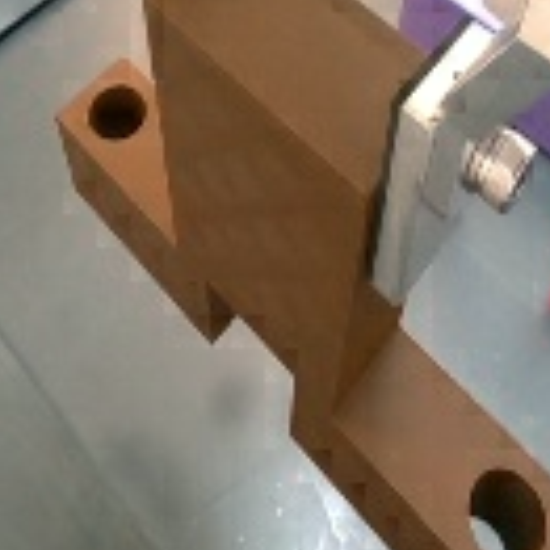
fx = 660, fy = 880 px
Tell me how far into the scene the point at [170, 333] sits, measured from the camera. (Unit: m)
0.426

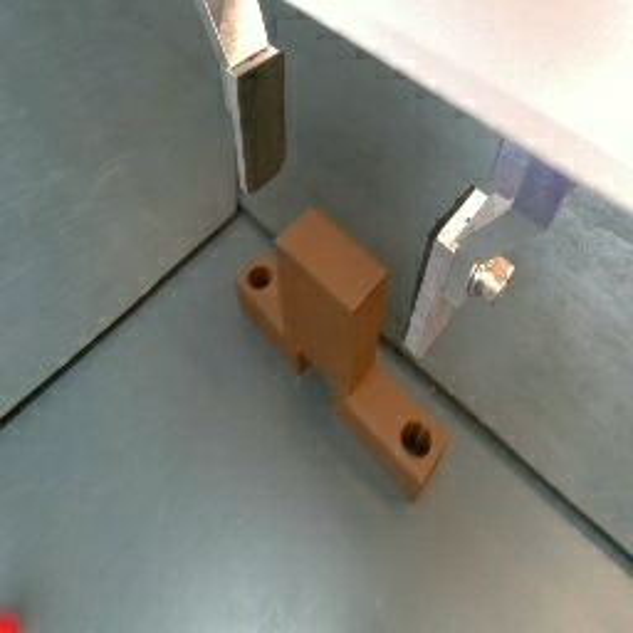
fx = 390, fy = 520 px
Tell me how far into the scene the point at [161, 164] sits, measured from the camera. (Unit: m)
0.341

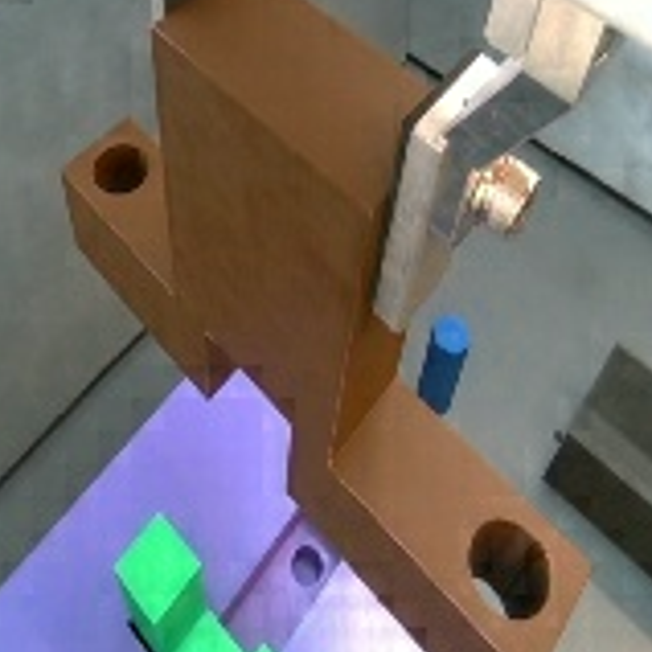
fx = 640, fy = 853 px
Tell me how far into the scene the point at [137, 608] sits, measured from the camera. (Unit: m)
0.299

